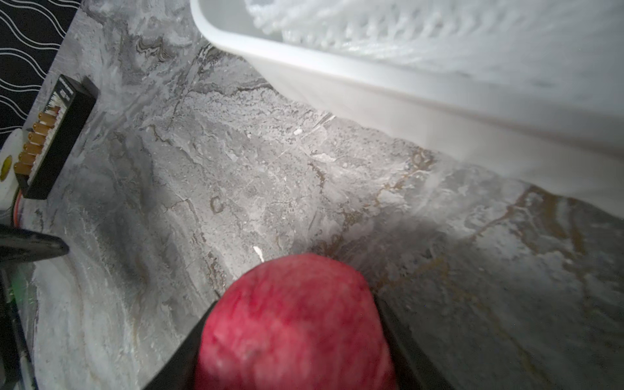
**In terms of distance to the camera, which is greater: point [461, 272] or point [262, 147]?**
Looks like point [262, 147].

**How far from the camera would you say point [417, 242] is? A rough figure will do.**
It's 0.11 meters away.

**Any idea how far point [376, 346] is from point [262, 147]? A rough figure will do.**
Around 0.12 meters, point to point.

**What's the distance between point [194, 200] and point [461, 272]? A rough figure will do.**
It's about 0.17 meters.

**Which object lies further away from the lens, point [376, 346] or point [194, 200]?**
point [194, 200]

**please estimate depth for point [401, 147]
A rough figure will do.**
0.12 meters, roughly.

